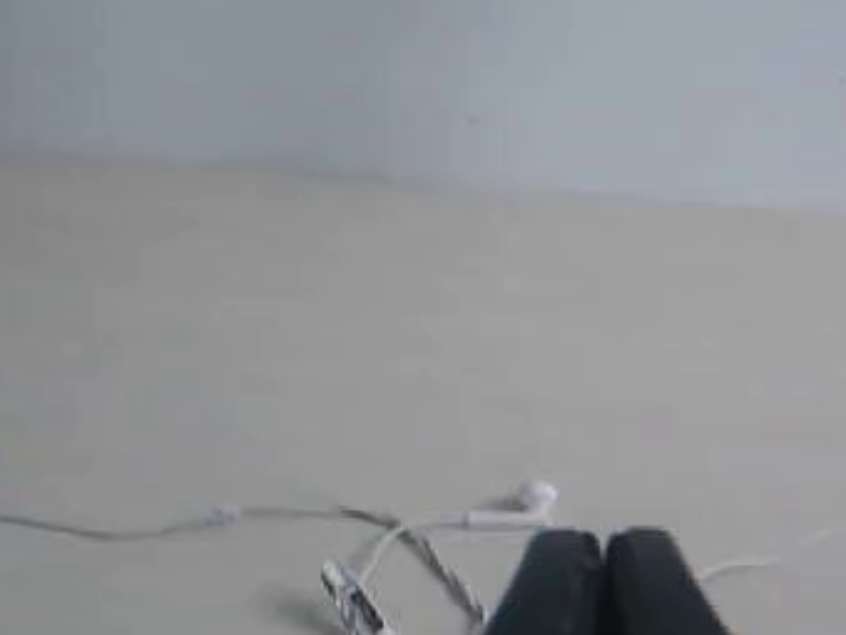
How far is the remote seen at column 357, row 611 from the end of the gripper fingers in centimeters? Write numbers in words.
Thirty-one centimetres

